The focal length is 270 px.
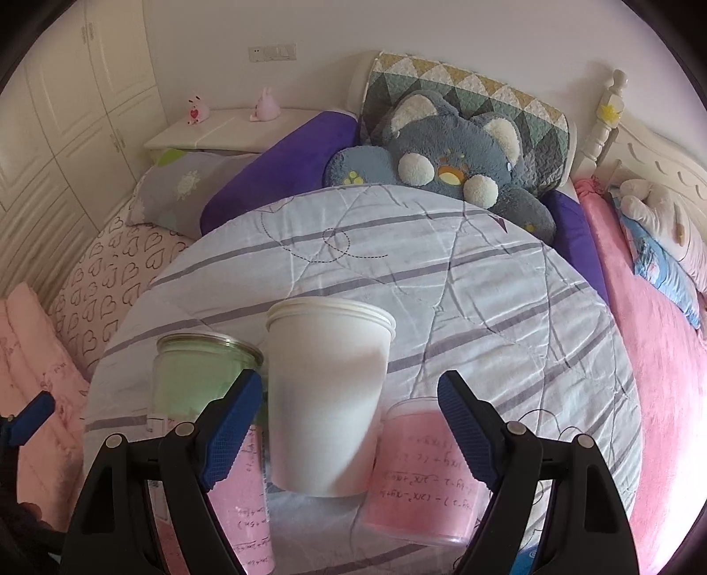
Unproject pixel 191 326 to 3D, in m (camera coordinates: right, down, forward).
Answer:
(-0.122, 0.018, 0.188)

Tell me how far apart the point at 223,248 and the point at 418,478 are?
0.765 feet

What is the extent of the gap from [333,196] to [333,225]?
1.83 inches

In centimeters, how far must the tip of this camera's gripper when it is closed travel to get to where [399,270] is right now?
12.0

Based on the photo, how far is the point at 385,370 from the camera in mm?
139

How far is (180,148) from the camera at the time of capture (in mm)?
877

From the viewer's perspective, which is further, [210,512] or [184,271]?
[184,271]

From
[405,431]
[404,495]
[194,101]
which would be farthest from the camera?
[194,101]

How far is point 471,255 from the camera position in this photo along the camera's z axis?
0.23m

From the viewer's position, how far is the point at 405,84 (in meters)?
0.61

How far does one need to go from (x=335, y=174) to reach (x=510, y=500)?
0.71 metres

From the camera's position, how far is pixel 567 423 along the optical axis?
0.15m

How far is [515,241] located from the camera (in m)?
0.25

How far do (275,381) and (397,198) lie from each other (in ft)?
0.74

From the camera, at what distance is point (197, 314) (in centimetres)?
19.4

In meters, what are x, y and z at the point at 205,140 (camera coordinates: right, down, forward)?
(-0.583, -0.662, 0.857)

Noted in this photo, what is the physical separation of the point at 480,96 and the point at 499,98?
59mm

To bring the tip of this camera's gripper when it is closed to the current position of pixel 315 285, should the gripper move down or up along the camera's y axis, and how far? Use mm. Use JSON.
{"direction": "up", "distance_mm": 50}

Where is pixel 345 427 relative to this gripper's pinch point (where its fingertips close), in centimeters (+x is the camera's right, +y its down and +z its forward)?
(-0.2, 2.0, -1.4)

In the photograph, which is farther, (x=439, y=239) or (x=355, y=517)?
(x=439, y=239)

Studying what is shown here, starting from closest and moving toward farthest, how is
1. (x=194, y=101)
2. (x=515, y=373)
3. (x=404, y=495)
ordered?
(x=404, y=495), (x=515, y=373), (x=194, y=101)

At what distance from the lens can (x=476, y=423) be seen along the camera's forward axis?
7.7 centimetres

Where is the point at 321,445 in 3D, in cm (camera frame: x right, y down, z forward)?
(-1.2, 6.3, 11.0)

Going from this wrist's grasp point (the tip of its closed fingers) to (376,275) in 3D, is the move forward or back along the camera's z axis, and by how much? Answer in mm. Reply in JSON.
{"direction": "forward", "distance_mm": 89}

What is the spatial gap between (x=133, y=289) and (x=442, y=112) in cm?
108.1

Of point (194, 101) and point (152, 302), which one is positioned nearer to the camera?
point (152, 302)

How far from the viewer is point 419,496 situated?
98mm
